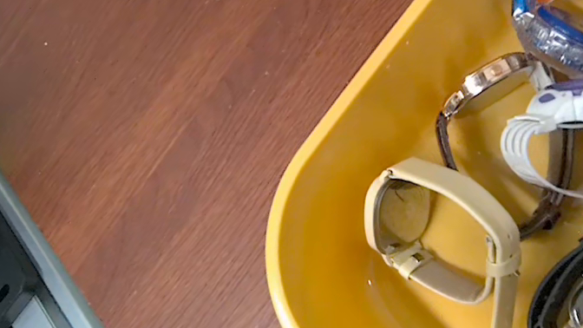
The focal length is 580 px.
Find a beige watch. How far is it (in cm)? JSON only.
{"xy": [401, 193], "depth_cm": 24.6}
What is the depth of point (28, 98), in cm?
37.5
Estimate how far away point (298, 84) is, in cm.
30.5
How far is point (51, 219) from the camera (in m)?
0.34
